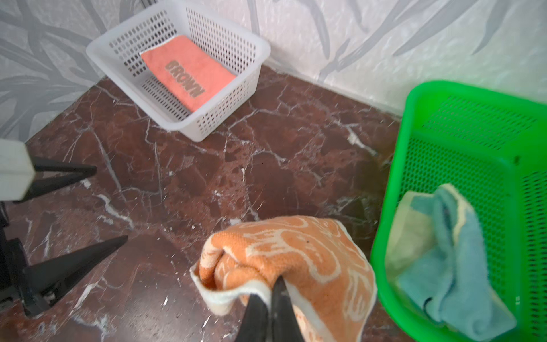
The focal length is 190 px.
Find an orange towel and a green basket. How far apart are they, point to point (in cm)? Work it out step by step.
Orange towel: pixel (192, 75), depth ≈ 49.1 cm
Green basket: pixel (471, 141), depth ≈ 37.1 cm
Difference across the image ≈ 61.0 cm
Depth difference = 49.1 - 37.1 = 12.0 cm
Distance = √(difference across the image² + depth difference²) = √(61.0² + 12.0²) = 62.2 cm
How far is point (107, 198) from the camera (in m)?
0.393
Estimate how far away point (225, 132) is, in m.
0.442
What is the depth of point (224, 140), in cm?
43.3
